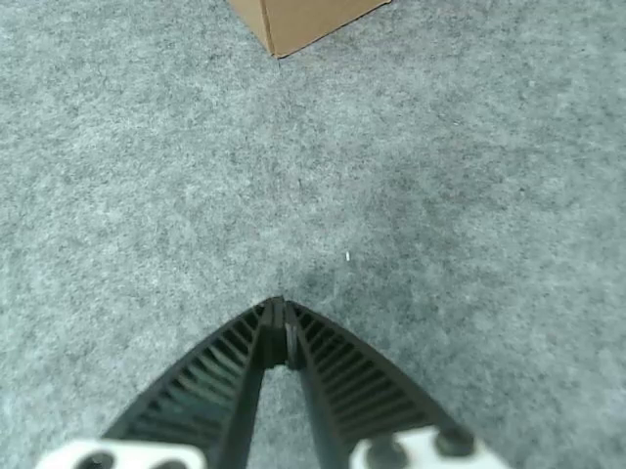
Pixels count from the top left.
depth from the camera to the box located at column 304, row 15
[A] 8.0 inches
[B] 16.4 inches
[A] 8.0 inches
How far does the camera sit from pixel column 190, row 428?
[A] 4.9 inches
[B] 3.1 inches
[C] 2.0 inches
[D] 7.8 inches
[B] 3.1 inches
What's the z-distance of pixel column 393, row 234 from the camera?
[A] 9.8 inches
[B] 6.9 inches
[B] 6.9 inches
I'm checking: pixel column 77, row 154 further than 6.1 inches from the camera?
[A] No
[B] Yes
[B] Yes
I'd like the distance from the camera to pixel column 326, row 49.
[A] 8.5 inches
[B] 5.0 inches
[A] 8.5 inches
